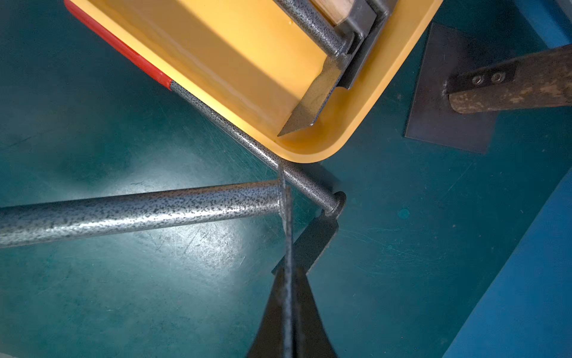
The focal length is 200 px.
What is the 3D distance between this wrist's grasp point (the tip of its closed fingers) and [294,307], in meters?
0.02

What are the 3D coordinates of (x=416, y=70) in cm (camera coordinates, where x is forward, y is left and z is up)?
(26.9, -17.6, 12.7)

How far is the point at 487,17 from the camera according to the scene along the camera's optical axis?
0.889 feet

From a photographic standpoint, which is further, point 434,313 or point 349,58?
point 434,313

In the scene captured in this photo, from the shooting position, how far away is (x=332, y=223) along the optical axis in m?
0.24

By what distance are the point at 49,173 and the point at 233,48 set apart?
24.8 cm

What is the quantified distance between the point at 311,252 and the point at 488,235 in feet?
1.09

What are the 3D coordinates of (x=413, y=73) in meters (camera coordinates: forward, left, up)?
(0.269, -0.173, 0.124)

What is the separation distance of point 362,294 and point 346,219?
0.12m

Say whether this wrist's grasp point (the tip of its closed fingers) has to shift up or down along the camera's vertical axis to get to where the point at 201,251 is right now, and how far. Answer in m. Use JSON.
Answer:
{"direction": "down", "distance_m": 0.046}

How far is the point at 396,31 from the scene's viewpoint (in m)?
0.21

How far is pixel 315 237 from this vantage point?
24.4cm

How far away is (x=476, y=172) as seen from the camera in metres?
0.31

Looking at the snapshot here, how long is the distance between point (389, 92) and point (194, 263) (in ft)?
1.11

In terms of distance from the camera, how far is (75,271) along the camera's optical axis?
0.25 meters

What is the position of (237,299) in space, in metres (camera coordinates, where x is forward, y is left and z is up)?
(0.287, 0.068, -0.169)

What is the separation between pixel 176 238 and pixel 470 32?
469 mm

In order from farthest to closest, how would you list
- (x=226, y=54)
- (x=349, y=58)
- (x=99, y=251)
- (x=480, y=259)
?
(x=480, y=259) → (x=99, y=251) → (x=226, y=54) → (x=349, y=58)

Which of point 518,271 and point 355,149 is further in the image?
point 518,271

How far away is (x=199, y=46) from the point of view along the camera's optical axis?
22.2 centimetres

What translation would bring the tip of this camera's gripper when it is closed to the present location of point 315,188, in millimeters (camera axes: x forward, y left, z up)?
(151, -32, 33)

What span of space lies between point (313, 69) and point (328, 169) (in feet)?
0.40

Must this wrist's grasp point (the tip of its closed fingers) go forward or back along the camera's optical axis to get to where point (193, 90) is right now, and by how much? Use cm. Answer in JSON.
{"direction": "forward", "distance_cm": 6.6}

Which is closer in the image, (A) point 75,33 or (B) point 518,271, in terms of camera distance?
(A) point 75,33

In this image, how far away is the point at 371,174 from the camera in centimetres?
28.5

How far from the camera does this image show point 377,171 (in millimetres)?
286

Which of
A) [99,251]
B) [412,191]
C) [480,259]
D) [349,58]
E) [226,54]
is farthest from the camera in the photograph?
[480,259]
